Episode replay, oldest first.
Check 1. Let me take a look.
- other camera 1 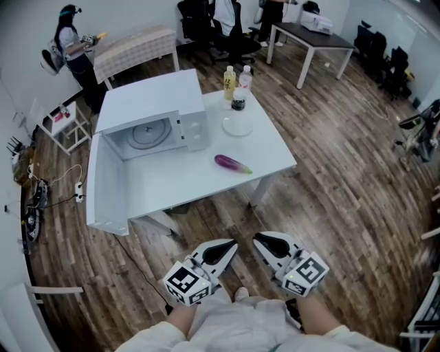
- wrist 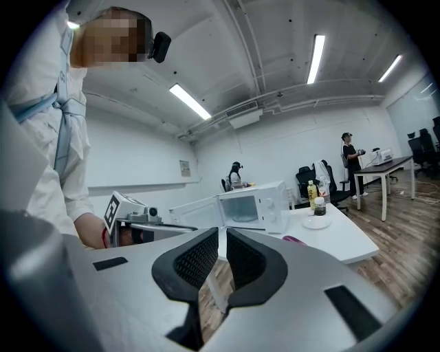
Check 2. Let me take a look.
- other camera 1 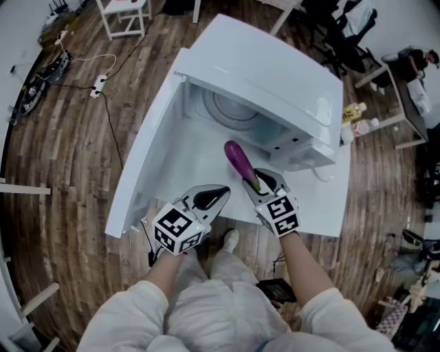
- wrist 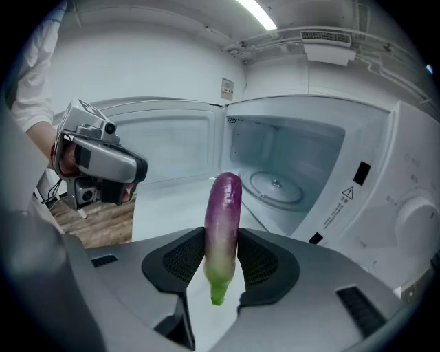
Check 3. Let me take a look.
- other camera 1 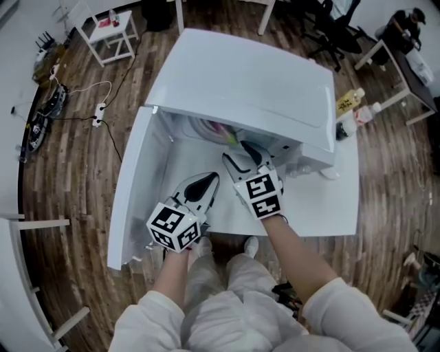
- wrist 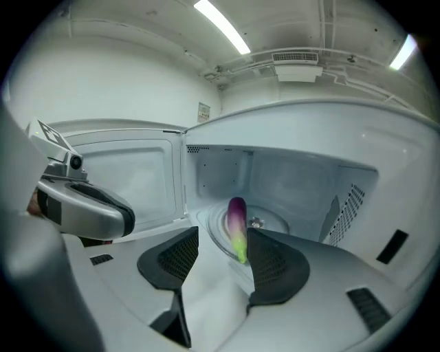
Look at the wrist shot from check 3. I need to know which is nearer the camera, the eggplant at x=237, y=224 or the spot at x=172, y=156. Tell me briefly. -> It's the eggplant at x=237, y=224.
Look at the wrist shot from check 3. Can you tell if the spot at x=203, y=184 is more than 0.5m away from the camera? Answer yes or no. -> No.
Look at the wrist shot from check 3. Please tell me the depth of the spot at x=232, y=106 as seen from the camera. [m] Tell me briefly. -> Roughly 2.74m from the viewpoint.
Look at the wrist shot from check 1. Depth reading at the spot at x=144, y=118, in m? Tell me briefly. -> It's about 2.04m away.
